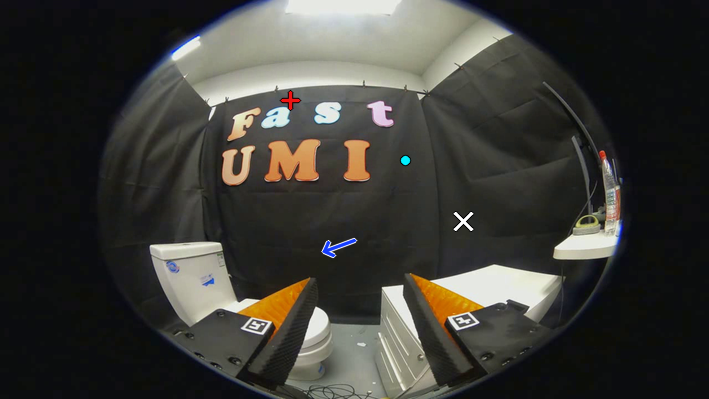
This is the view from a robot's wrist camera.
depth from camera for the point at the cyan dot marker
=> 1.20 metres
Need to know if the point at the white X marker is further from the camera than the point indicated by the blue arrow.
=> No
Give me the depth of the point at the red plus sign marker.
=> 1.24 metres
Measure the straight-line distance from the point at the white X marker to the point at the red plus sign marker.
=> 1.73 metres
